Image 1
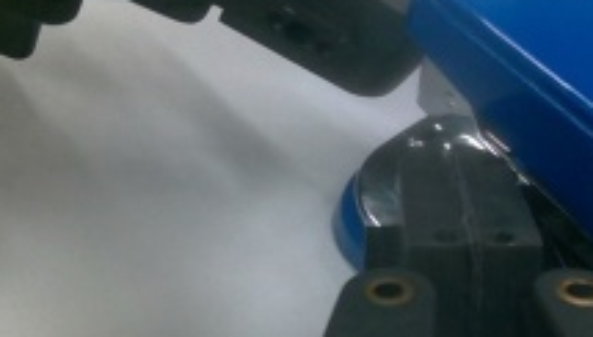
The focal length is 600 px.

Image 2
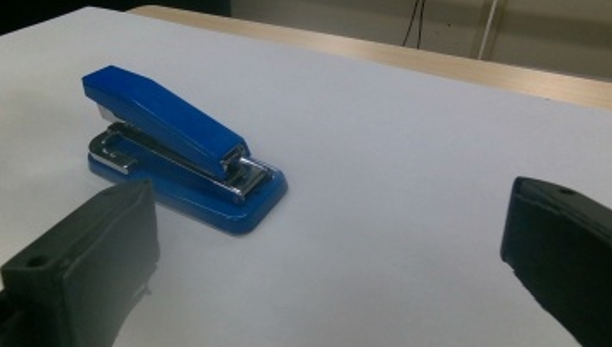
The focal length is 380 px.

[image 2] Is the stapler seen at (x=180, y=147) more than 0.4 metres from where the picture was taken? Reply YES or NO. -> NO
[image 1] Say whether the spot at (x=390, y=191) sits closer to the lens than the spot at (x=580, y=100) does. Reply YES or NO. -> NO
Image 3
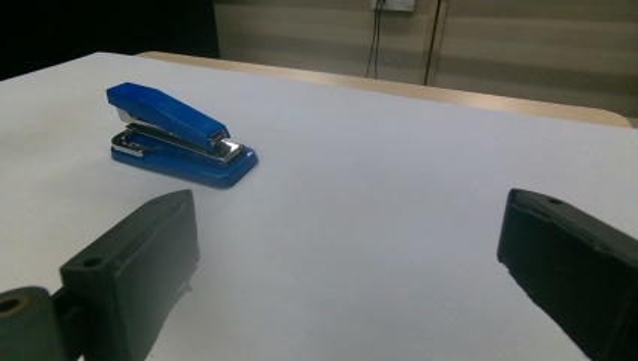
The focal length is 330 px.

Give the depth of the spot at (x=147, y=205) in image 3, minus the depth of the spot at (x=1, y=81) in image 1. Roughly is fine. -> -0.10 metres
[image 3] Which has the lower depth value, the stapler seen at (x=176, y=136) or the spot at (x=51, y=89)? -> the stapler seen at (x=176, y=136)
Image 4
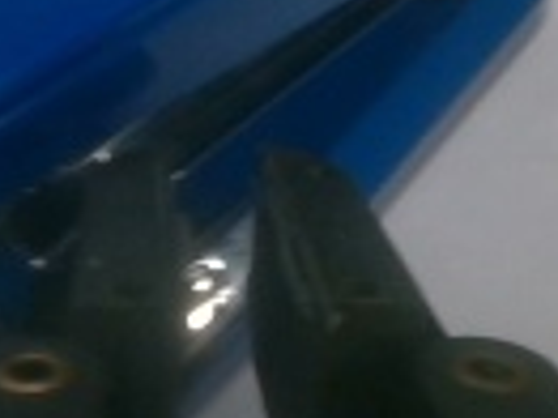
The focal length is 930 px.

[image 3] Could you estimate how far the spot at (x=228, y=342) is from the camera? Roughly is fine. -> about 0.16 metres
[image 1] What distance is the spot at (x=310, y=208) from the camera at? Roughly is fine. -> about 0.14 metres
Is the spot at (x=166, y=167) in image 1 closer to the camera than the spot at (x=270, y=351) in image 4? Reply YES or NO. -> NO
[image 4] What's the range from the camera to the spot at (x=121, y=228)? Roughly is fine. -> about 0.08 metres
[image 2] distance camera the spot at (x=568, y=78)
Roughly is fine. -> about 0.37 metres
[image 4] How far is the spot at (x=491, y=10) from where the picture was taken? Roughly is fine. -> about 0.17 metres
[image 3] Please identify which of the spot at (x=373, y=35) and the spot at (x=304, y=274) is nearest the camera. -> the spot at (x=304, y=274)
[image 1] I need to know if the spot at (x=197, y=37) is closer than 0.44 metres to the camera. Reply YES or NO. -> YES
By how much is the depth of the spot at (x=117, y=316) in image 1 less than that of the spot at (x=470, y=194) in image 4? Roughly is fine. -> 0.03 metres
